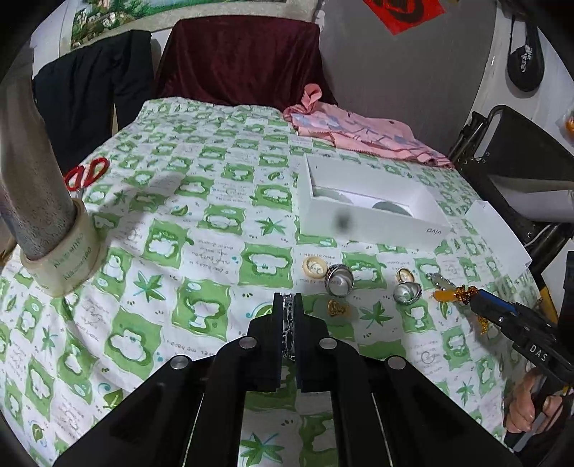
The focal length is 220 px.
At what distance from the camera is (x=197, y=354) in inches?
4.91

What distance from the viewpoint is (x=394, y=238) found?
0.228 m

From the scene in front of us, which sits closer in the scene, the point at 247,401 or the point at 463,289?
the point at 247,401

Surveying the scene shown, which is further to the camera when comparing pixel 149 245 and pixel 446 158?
pixel 446 158

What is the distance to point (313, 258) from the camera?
0.201 m

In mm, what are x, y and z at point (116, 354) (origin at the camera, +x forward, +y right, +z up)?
(105, -121, -77)

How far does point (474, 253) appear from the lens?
0.266 meters

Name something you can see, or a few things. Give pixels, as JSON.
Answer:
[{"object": "black-and-silver patterned bracelet", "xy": [289, 323]}, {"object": "tape roll", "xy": [63, 259]}, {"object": "metal bottle", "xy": [32, 187]}, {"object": "gold ring", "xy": [405, 276]}, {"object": "cream ring", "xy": [315, 267]}]

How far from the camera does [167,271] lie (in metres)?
0.160

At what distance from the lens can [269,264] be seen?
18.8cm

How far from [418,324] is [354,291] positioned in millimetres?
72

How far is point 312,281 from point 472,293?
0.162 metres

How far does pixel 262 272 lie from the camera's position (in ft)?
0.592

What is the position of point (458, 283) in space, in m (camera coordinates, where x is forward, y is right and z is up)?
(0.214, 0.214, -0.049)

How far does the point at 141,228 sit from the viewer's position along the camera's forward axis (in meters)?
0.180

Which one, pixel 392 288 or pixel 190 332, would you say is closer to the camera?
pixel 190 332

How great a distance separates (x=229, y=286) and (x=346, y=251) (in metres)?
0.119

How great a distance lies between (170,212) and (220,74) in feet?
1.608
